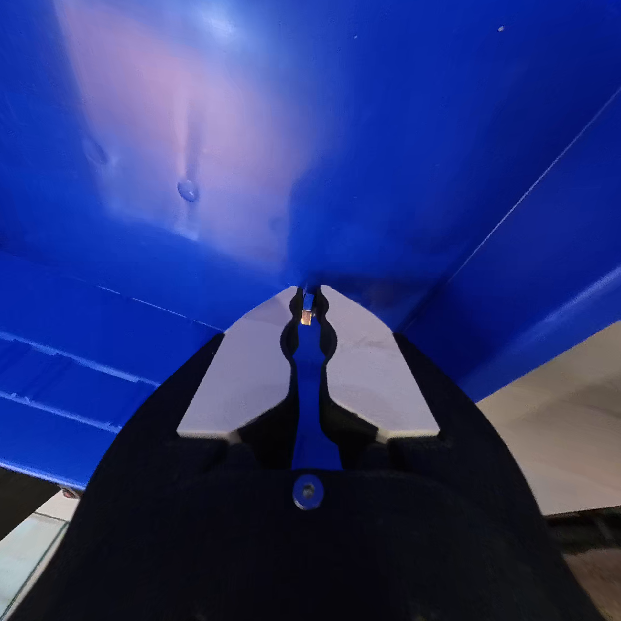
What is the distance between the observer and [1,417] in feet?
0.405

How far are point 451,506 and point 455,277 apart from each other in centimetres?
10.1

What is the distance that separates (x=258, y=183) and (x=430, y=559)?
0.126 metres

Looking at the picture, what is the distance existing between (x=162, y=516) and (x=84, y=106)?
0.148 meters

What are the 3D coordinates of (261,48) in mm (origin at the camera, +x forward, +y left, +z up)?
(84, 16, 85)

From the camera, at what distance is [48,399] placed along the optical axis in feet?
0.434

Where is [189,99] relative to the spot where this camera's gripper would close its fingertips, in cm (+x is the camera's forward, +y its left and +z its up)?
(-4.5, 4.5, 6.9)

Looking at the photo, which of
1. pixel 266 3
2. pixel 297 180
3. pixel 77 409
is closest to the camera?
pixel 266 3

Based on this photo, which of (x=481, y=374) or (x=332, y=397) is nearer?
(x=332, y=397)

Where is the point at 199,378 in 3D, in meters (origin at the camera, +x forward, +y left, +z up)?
(0.076, 0.033, -0.020)

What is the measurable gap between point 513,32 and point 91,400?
222 mm

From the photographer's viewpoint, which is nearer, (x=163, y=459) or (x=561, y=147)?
(x=163, y=459)

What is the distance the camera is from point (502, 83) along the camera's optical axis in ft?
0.261

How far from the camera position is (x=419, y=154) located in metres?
0.096

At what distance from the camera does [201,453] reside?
0.192 ft

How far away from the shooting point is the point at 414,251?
121 millimetres

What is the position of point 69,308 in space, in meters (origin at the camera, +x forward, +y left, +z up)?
(0.162, 0.150, 0.001)

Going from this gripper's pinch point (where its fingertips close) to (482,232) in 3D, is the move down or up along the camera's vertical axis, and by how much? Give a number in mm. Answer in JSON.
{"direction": "up", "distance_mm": 22}

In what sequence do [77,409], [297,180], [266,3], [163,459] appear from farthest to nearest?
1. [77,409]
2. [297,180]
3. [266,3]
4. [163,459]

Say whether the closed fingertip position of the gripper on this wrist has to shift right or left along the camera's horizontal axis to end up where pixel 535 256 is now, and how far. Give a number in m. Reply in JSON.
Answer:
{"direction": "right", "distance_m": 0.075}

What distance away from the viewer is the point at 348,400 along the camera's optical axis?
2.76 inches

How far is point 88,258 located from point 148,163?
88mm

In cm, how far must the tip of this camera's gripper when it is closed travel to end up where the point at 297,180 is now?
5.5

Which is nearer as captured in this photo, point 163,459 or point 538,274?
point 163,459

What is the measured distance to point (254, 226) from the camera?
0.417 feet

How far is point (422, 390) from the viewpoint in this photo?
0.073 metres

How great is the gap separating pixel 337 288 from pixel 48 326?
17.0 centimetres
